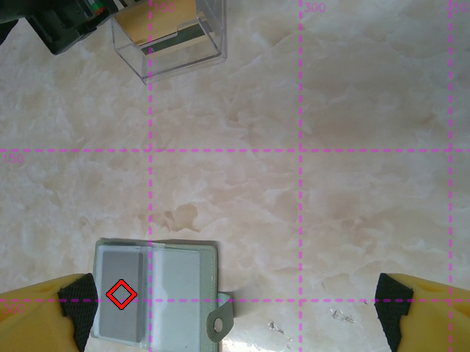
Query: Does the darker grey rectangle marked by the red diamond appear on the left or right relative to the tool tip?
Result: left
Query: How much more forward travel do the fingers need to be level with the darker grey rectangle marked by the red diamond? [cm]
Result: 14.5
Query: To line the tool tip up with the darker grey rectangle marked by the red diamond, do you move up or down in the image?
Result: down
